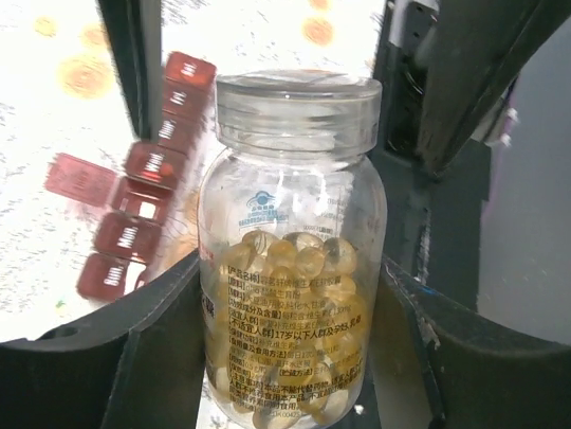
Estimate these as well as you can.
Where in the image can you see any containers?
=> <155, 164>
